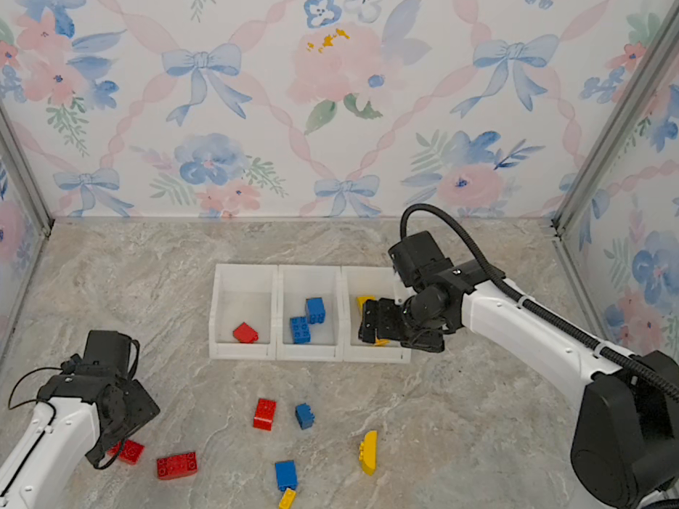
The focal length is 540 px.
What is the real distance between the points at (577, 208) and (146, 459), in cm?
103.3
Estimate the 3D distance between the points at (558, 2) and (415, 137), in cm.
32.5
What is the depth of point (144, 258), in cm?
116.5
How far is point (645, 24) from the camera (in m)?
0.921
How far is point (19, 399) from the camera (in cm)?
95.8
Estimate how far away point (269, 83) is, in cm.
101.7
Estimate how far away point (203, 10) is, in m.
0.912
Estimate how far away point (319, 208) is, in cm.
124.5
